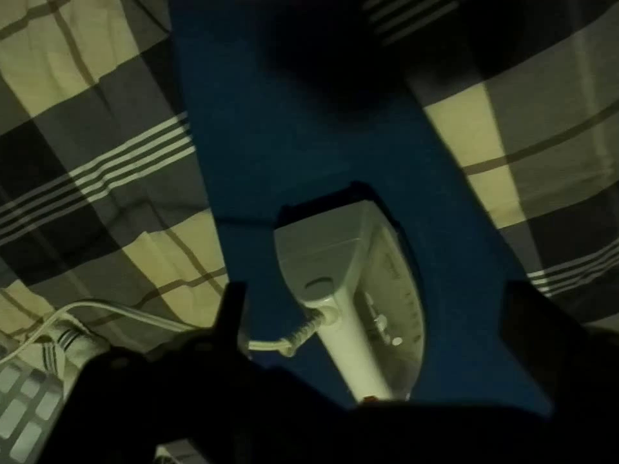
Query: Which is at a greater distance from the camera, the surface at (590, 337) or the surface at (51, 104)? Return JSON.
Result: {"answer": "surface at (51, 104)"}
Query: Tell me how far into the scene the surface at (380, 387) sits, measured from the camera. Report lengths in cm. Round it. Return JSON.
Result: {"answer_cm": 39}
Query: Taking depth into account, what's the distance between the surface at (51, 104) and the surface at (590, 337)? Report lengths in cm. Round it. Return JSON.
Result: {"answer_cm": 47}
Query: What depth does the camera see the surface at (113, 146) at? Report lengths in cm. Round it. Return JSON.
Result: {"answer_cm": 45}
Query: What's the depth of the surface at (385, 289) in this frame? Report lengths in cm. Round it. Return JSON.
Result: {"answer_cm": 42}
